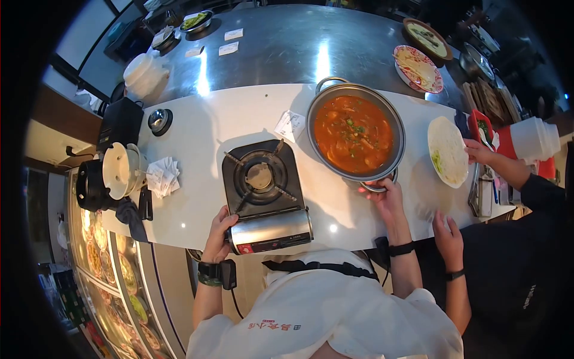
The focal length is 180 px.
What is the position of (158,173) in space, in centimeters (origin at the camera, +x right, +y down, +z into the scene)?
(-37.6, -2.6, 37.9)

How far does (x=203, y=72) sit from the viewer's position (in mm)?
508

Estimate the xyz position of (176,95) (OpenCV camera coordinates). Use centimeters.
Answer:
(-45.4, -32.1, 49.9)

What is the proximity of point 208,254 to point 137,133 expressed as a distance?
0.500 meters

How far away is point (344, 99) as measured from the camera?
444mm

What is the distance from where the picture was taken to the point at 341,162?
42.6 cm

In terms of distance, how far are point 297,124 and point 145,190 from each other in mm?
495

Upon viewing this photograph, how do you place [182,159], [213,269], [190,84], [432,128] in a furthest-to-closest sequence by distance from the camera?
[190,84]
[182,159]
[432,128]
[213,269]

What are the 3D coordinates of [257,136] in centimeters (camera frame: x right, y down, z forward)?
(-11.4, -12.1, 46.1)

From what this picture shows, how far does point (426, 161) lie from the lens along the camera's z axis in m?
0.469

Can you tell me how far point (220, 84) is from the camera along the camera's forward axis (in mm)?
501

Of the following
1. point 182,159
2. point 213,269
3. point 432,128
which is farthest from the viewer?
point 182,159

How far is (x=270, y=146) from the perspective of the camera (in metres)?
0.410

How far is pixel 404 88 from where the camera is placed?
0.537m

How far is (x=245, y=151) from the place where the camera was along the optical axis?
1.327ft

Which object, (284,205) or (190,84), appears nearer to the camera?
(284,205)

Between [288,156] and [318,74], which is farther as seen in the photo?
[318,74]

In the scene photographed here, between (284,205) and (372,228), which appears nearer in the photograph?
(284,205)

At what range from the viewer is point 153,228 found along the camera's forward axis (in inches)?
16.57

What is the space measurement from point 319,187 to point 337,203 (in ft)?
0.203

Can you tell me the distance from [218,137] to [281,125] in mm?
180

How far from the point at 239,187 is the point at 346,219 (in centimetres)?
26.8

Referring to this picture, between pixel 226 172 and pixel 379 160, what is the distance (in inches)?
14.55
